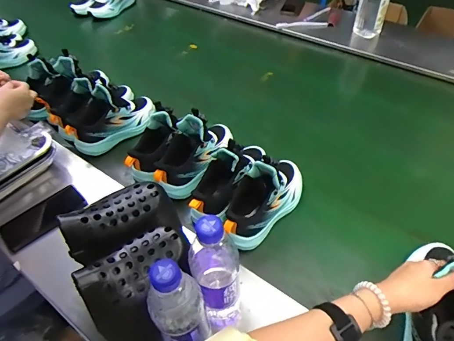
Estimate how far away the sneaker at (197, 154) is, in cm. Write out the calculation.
Edges: (225, 125), (171, 198)
Physical size across the line of sight ~ 18.5 cm
Size in pixels = sqrt((225 - 171)**2 + (198 - 125)**2) = 91 px
Focal length ~ 350 px
Distance from the camera = focal length * physical size / size in pixels = 350 * 18.5 / 91 = 71.2 cm
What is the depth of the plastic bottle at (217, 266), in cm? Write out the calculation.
Edges: (199, 218), (236, 325)
Physical size across the line of sight ~ 14.7 cm
Size in pixels = sqrt((236 - 199)**2 + (325 - 218)**2) = 113 px
Distance from the camera = focal length * physical size / size in pixels = 350 * 14.7 / 113 = 45.5 cm
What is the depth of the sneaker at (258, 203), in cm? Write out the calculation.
Edges: (296, 164), (228, 234)
Physical size across the line of sight ~ 17.6 cm
Size in pixels = sqrt((296 - 228)**2 + (234 - 164)**2) = 98 px
Distance from the camera = focal length * physical size / size in pixels = 350 * 17.6 / 98 = 62.9 cm
